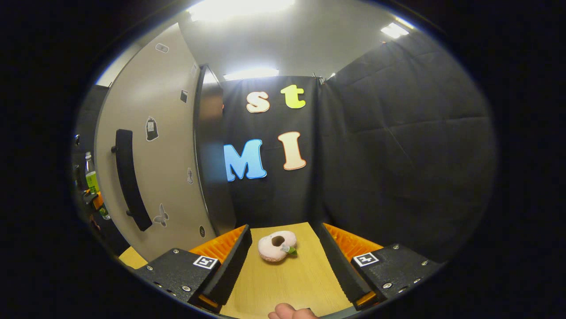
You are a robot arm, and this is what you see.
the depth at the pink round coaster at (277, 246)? around 46.9 centimeters
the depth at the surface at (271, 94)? around 90.7 centimeters
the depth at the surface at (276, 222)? around 81.2 centimeters
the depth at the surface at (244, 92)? around 89.7 centimeters
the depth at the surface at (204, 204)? around 36.8 centimeters
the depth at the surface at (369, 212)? around 57.4 centimeters
